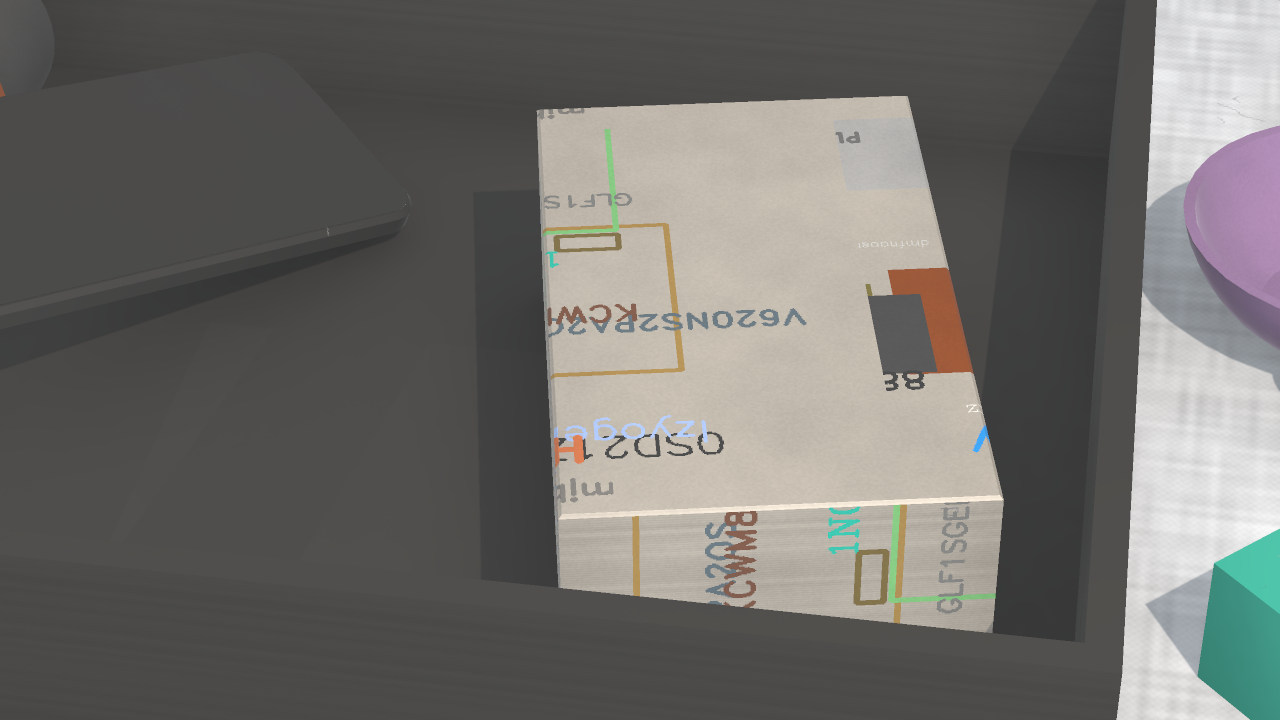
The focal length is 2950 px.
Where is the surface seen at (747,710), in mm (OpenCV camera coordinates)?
(22, 72, 604)

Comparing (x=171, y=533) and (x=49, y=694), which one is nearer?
(x=49, y=694)

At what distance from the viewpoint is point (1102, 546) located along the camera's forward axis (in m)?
0.611

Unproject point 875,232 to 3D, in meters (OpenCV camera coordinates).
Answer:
(0.058, -0.031, 0.723)

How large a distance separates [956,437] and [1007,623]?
0.202ft

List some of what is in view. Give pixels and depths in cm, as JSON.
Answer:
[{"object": "box", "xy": [761, 364], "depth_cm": 68.1}]

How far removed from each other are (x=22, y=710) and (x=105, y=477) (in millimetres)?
114

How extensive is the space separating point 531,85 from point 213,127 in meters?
0.106

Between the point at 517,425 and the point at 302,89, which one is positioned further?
the point at 302,89

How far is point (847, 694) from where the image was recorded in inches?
23.49

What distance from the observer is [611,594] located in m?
0.601

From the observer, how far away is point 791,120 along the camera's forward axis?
2.502 ft

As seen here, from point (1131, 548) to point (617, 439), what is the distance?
0.143 metres

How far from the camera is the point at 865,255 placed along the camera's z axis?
71.5cm

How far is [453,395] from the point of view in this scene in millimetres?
769

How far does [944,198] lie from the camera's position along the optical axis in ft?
2.751

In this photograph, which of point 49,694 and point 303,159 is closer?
point 49,694

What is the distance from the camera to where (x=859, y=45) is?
845mm
